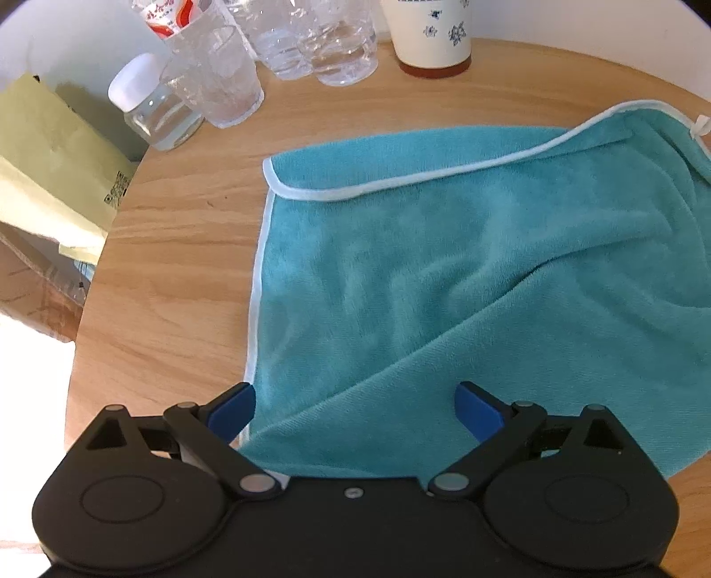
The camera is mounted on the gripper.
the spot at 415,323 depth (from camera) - 17 cm
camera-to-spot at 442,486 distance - 6 cm
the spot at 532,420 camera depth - 8 cm
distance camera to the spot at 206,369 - 20 cm
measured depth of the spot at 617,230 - 14 cm
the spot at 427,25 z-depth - 17 cm
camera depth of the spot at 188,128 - 28 cm
